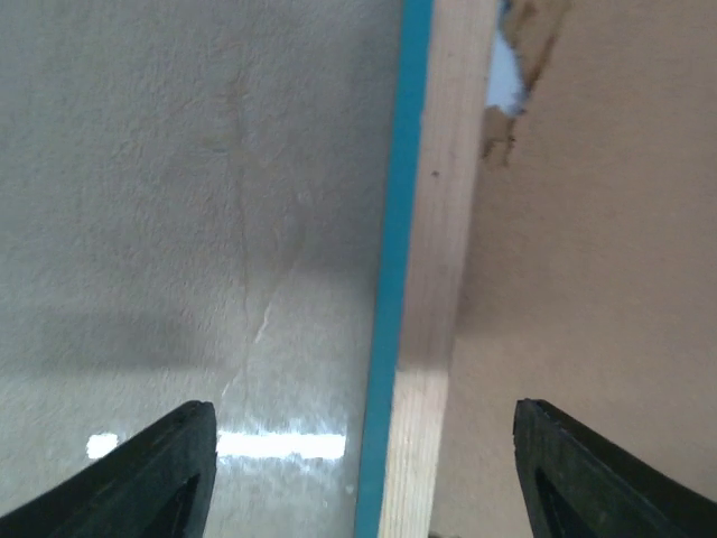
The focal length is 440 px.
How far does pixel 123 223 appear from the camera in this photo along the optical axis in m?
0.10

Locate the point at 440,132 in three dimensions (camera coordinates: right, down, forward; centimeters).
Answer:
(1.7, -2.9, 9.4)

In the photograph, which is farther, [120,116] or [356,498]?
[356,498]

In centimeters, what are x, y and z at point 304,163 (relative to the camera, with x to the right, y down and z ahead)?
(-1.4, -2.6, 10.6)

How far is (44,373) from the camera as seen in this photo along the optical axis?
10.3 cm

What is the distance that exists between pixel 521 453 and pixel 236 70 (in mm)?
104

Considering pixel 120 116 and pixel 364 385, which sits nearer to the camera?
pixel 120 116

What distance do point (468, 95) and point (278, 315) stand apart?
0.227 ft

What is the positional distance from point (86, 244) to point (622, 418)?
16.0 cm

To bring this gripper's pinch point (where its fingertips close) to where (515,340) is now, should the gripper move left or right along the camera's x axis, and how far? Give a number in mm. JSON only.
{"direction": "right", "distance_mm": 42}

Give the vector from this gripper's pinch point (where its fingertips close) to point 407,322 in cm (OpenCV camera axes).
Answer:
(1.0, -2.2, 0.7)

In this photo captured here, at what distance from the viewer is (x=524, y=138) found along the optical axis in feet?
0.35

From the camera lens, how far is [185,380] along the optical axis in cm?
11.1

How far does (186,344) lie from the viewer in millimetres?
109

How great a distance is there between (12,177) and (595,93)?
0.451ft

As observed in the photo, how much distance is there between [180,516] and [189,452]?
1.2 centimetres

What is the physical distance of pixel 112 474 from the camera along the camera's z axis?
0.204ft

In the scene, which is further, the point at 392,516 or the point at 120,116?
the point at 392,516

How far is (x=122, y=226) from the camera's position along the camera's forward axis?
0.327 feet

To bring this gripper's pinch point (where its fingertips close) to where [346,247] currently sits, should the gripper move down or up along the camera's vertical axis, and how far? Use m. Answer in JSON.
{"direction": "up", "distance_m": 0.040}

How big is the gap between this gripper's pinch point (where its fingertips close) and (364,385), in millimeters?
29

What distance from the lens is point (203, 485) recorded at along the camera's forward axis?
0.09 m

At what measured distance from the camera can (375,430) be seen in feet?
0.38

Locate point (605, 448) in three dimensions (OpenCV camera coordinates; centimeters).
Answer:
(3.8, 2.8, 6.7)

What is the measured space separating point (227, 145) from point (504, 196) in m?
0.07
